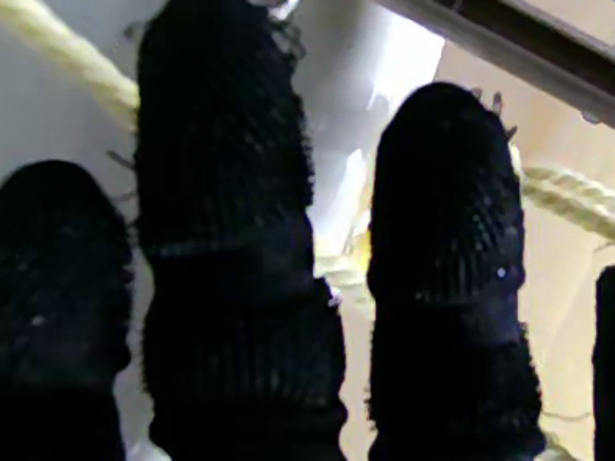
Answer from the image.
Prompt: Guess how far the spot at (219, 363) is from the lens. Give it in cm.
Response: About 9.1 cm.

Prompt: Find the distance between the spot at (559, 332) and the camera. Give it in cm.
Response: About 36.3 cm.

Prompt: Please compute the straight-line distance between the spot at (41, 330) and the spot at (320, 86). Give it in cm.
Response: About 6.8 cm.

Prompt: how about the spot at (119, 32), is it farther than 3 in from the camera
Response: Yes.

